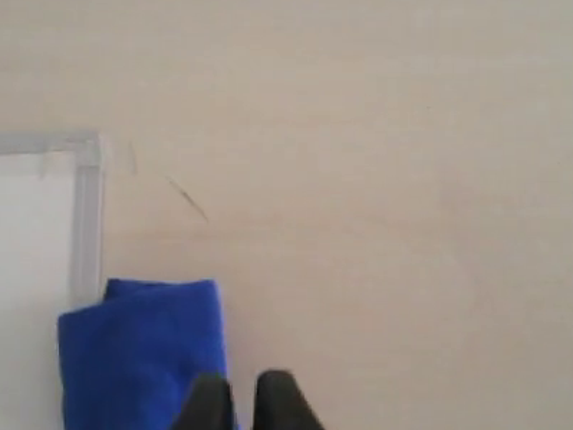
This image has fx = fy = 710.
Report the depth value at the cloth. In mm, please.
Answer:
I'd estimate 342 mm.
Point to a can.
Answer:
There isn't a can in this view.
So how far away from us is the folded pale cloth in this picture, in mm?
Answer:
This photo doesn't show any folded pale cloth.
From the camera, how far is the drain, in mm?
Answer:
I can't answer that: there isn't a drain in the photo.
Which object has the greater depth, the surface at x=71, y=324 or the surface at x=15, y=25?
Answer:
The surface at x=15, y=25, I'd say.
